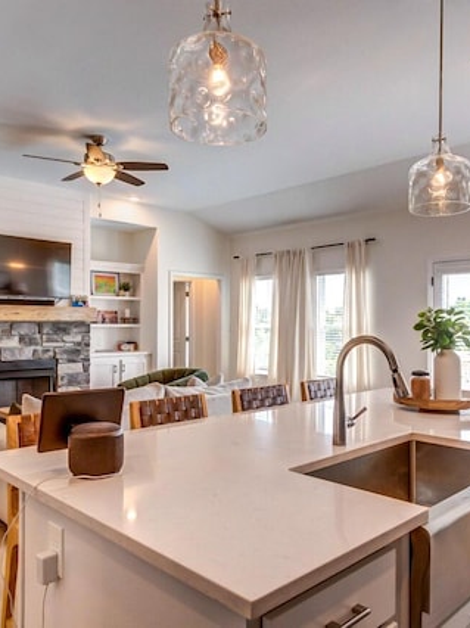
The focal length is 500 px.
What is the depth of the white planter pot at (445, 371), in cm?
243.9
